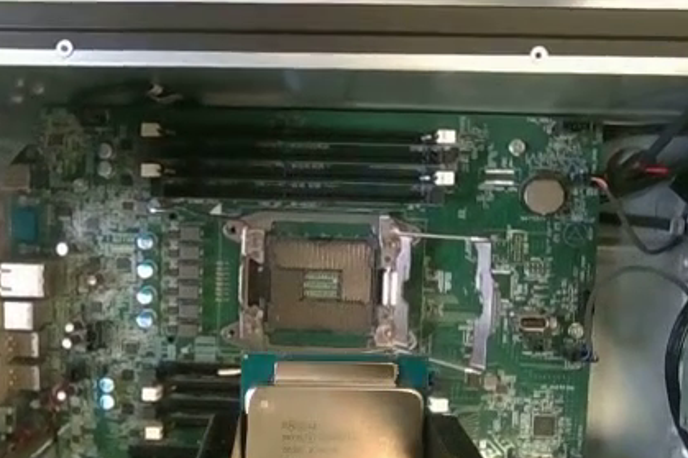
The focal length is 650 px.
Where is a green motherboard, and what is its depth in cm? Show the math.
Position in the image: (206, 235)
Edge pixels: (45, 301), (585, 301)
Apparent size = 585 - 45 = 540 px
Physical size ≈ 28.7 cm
Distance = focal length * physical size / apparent size = 650 * 28.7 / 540 = 34.5 cm
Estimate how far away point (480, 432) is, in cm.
34.6
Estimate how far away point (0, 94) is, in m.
0.265
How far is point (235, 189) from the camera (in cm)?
34.1
